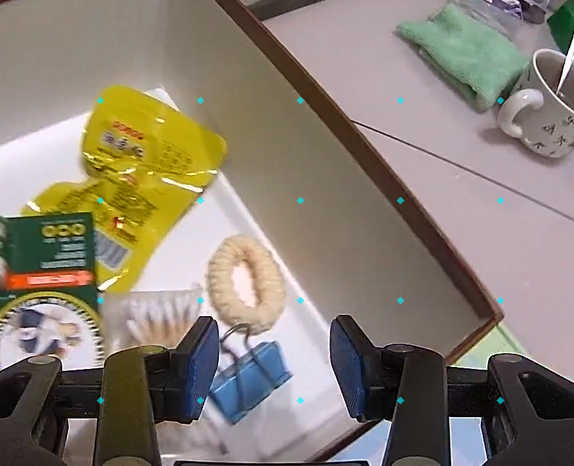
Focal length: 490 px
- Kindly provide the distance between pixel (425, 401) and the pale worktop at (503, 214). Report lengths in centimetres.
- 32.0 centimeters
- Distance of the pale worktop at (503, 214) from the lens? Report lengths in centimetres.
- 35.8 centimeters
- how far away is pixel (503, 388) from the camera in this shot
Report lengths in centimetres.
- 7.8 centimeters
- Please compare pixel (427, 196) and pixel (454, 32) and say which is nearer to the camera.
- pixel (427, 196)
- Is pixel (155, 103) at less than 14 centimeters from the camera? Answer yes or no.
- no
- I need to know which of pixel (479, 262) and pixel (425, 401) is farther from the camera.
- pixel (479, 262)
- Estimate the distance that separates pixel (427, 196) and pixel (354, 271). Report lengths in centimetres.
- 14.5 centimeters
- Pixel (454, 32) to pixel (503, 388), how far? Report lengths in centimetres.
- 44.7 centimeters
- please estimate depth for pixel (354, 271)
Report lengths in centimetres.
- 22.6 centimeters
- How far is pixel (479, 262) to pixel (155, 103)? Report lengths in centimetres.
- 23.8 centimeters
